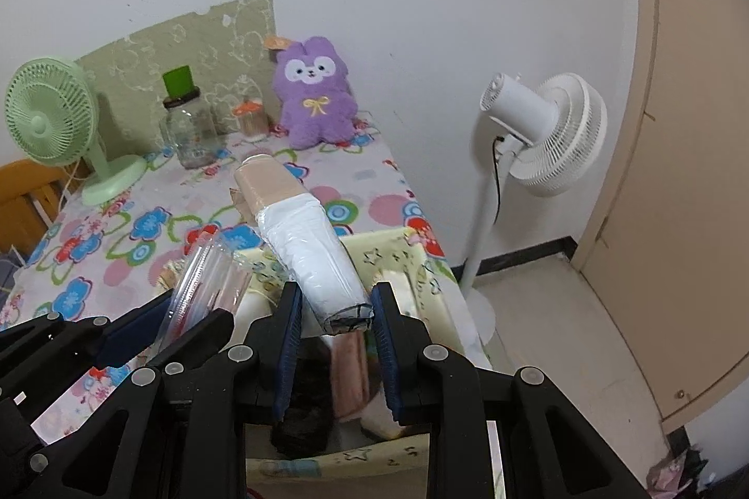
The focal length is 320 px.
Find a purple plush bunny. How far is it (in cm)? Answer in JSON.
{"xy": [319, 109], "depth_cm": 52.6}
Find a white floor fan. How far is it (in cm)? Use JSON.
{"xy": [556, 123], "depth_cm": 51.3}
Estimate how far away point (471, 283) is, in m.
0.929
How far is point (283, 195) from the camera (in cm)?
13.9
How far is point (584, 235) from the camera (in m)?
0.998
